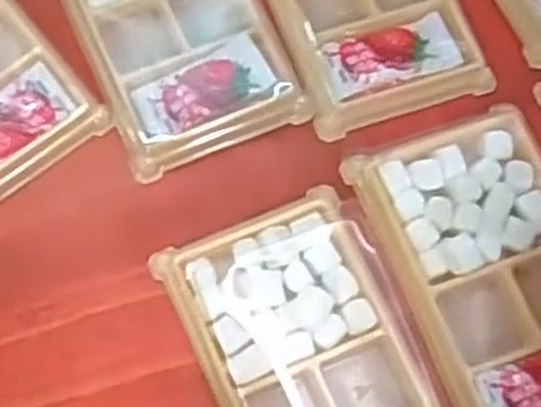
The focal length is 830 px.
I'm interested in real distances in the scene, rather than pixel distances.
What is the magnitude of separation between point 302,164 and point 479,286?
87 millimetres

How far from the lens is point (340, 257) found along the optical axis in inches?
13.13

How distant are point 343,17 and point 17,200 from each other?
16.1 cm

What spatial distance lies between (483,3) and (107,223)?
0.635 feet

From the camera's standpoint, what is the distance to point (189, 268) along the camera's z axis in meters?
0.323

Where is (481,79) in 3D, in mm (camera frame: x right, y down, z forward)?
(90, -53, 370)

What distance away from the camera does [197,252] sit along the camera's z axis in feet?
1.062

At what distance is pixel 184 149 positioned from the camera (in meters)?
0.344

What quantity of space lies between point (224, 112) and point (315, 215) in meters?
0.057

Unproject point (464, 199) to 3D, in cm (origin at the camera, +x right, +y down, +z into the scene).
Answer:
(7.7, -0.1, 34.3)

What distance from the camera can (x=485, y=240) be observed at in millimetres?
338

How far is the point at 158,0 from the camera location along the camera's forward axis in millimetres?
363

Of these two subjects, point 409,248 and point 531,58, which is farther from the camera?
point 531,58

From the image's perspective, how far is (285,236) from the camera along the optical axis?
33.2 centimetres

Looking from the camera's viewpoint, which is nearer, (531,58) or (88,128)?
(88,128)

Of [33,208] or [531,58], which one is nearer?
[33,208]

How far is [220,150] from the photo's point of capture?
1.160 feet

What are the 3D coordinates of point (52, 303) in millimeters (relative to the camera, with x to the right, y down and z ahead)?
(-86, 39, 321)

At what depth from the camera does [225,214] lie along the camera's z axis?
34.7cm

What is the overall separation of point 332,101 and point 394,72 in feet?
0.095
